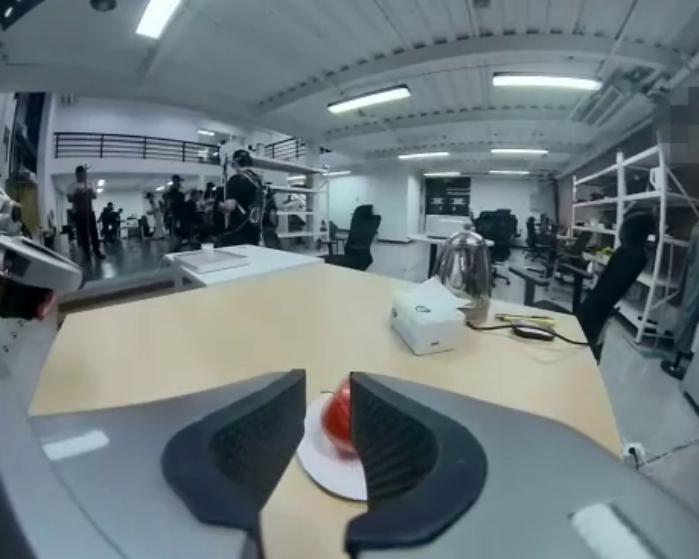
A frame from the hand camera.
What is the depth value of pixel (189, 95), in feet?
6.8 feet
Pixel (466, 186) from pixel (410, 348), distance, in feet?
17.8 feet
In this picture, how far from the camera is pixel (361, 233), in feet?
8.9 feet
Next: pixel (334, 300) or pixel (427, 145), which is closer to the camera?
Pixel (334, 300)
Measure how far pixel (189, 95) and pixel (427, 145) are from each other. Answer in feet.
15.6 feet
